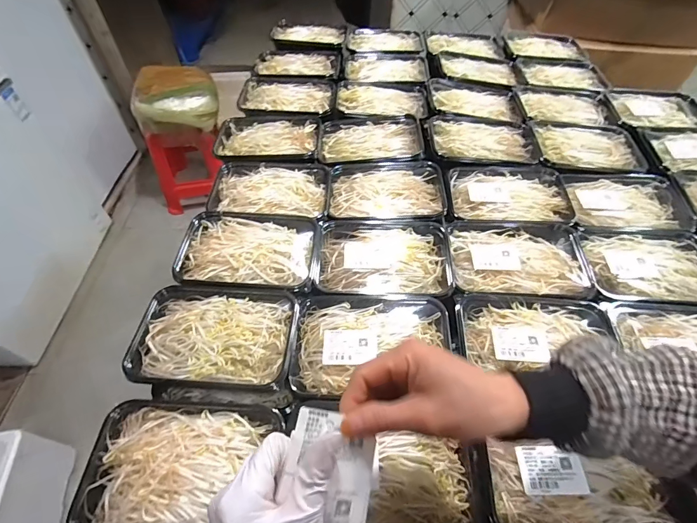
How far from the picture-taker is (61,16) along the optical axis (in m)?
1.869

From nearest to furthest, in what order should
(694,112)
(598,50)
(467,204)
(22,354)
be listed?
1. (467,204)
2. (694,112)
3. (22,354)
4. (598,50)

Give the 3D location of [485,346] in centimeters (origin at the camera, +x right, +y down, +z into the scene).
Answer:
(16.0, 9.9, 42.7)

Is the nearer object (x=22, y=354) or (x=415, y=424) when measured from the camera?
(x=415, y=424)

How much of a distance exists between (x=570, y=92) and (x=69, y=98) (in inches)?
91.26

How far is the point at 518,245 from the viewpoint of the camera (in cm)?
51.7

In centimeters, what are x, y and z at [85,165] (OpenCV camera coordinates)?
(-145.6, -53.2, 202.8)

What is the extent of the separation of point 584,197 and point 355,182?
0.378 meters

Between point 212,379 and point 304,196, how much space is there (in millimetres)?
297

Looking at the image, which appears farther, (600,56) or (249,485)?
(600,56)

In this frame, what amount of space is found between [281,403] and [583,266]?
43.8 centimetres

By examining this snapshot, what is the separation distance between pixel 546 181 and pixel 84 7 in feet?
8.029

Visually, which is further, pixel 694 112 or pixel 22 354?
pixel 22 354

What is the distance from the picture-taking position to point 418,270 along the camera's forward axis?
1.607 feet

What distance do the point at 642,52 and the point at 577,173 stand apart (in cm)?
202.5

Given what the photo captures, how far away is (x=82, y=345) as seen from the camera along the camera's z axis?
1.649 m

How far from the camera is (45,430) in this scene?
1494mm

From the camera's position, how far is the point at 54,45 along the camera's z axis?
1830 millimetres

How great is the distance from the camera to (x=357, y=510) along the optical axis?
0.248 m

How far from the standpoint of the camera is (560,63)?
34.11 inches

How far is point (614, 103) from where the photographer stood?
76.1cm

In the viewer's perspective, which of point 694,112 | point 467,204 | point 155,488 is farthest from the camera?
point 694,112

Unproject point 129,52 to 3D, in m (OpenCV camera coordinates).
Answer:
(-1.261, -1.202, 2.106)
